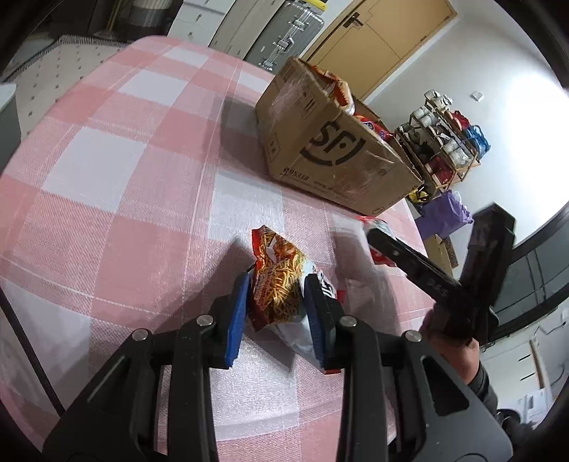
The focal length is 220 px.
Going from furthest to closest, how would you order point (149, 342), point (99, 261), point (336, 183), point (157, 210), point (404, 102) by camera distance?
point (404, 102) > point (336, 183) > point (157, 210) > point (99, 261) > point (149, 342)

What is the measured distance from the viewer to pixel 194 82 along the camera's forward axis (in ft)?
0.83

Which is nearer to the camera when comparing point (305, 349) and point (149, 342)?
point (149, 342)

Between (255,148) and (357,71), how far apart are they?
3335 mm

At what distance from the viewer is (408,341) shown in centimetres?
6.3

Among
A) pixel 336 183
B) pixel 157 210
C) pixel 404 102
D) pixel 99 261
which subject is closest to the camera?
pixel 99 261

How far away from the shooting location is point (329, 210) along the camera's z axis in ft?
0.90

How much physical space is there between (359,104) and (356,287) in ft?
0.92

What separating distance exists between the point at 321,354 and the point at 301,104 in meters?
0.20

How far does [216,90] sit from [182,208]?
222 mm

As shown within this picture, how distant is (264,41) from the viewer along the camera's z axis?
1401mm

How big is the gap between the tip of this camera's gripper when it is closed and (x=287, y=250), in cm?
2.1

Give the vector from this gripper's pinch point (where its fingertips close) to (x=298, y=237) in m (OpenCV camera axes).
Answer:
(0.019, -0.023, 0.088)

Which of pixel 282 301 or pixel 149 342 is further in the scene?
pixel 282 301

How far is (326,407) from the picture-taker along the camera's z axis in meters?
0.13

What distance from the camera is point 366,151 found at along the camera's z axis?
0.679 ft

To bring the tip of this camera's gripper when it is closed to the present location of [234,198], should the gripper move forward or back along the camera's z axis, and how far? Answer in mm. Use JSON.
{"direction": "forward", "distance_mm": 63}

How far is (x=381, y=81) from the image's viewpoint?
2.62 m

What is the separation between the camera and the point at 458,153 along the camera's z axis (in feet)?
4.55

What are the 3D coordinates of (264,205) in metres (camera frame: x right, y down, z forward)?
(-0.015, -0.020, 0.211)

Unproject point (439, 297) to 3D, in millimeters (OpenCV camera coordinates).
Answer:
(161, 72, 169)

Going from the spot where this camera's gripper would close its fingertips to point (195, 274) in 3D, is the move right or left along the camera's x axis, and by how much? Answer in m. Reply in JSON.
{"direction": "left", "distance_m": 0.057}

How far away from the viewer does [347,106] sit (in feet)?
0.67

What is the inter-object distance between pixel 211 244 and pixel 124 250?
0.212ft

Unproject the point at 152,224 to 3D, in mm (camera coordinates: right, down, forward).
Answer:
(-89, -1, 135)

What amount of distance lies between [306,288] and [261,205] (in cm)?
11.2

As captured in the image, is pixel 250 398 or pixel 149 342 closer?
pixel 149 342
